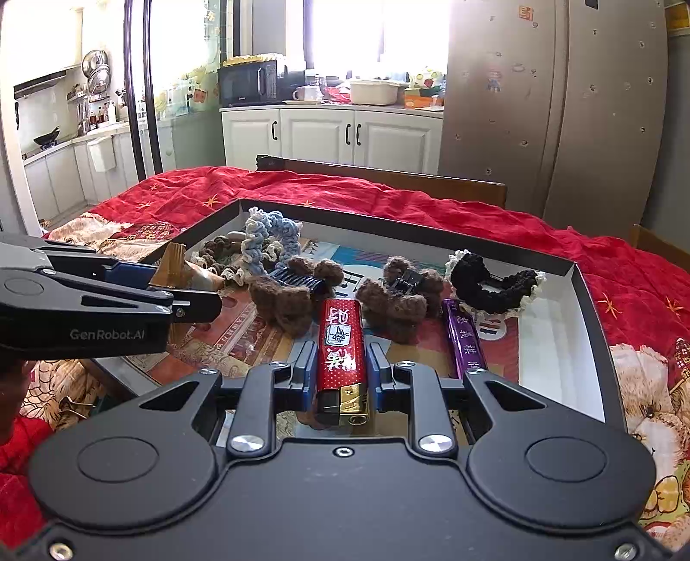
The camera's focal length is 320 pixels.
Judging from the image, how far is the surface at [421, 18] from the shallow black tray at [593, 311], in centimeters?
201.5 centimeters.
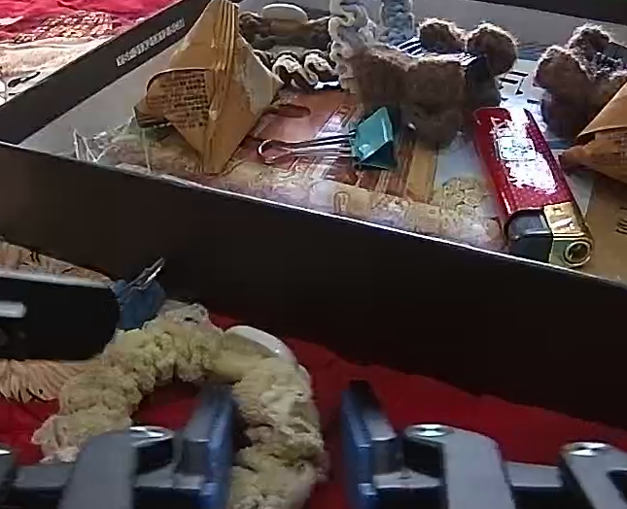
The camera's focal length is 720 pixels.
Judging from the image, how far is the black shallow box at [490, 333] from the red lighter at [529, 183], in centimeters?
7.2 centimeters.
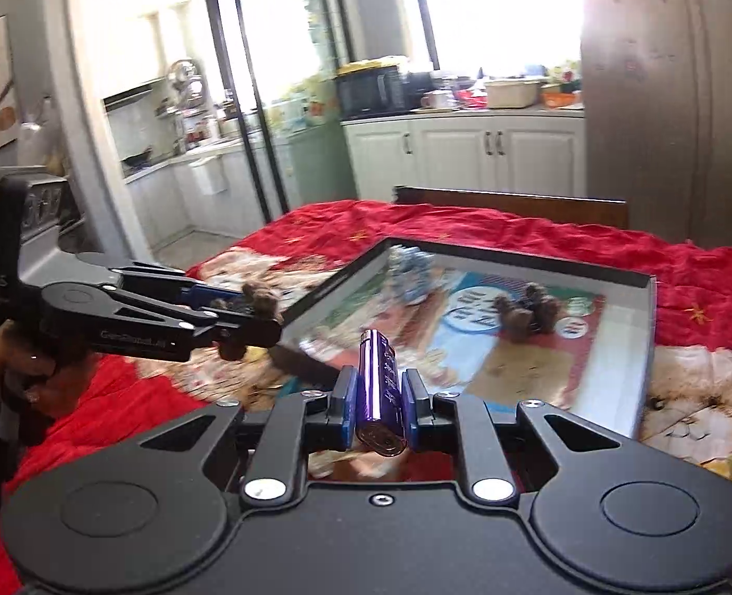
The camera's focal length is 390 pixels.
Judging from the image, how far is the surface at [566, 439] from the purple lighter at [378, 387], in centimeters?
6.3 centimeters.
